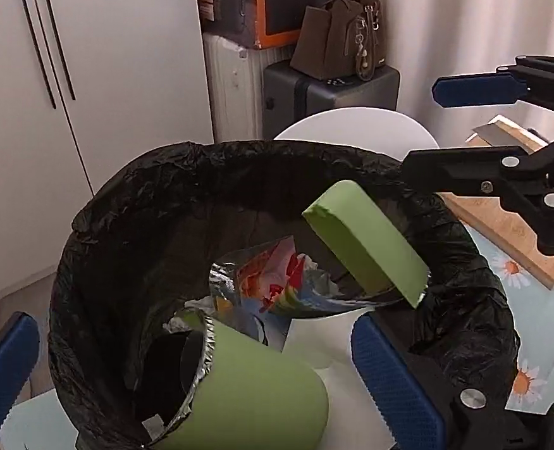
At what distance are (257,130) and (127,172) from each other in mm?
1085

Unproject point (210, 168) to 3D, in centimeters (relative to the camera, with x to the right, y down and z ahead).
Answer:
(-4.8, -4.1, 27.9)

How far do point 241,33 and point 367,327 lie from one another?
111.6 cm

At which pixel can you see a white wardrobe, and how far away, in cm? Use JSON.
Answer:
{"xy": [18, 4], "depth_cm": 71.9}

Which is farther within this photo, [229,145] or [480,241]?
[480,241]

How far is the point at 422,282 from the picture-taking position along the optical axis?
0.225 metres

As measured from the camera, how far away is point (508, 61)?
0.893 meters

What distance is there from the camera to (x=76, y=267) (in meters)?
0.194

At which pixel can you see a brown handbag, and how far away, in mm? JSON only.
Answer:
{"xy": [340, 38], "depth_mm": 954}

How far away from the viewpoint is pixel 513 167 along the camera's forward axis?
12.5 cm

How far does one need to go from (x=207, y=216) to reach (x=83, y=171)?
3.358 ft

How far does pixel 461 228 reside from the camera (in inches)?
8.56

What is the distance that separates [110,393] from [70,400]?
0.176 ft

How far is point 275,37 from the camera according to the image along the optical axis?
1.040m

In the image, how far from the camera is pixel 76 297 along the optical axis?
0.187 meters

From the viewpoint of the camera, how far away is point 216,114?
4.497ft

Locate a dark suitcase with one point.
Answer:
[327, 99]

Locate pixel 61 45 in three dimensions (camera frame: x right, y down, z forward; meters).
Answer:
(-0.575, -0.500, 0.873)

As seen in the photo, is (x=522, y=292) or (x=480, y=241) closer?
(x=522, y=292)
